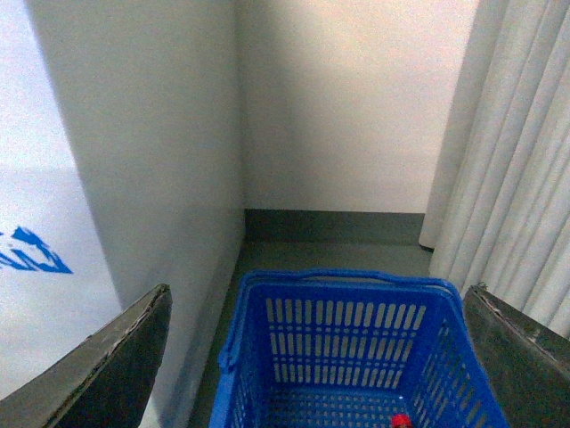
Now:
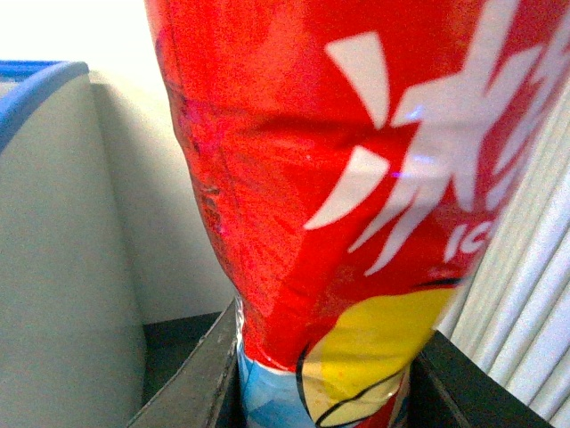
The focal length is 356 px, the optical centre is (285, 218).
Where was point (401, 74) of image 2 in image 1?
out of view
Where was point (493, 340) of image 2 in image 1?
out of view
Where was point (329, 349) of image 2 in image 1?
out of view
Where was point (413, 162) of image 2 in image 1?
out of view
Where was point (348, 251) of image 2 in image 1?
out of view
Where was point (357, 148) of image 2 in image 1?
out of view
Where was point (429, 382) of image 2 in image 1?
on the gripper
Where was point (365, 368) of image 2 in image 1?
out of view
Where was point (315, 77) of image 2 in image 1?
out of view
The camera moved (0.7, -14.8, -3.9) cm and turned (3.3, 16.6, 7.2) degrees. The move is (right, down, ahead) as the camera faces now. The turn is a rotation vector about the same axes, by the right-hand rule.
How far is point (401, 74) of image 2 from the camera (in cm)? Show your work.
In image 1: out of view, so can't triangulate
Depth by eye ≈ 4.9 cm
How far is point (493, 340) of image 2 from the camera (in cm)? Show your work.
In image 1: out of view, so can't triangulate
Depth by eye ≈ 46.7 cm
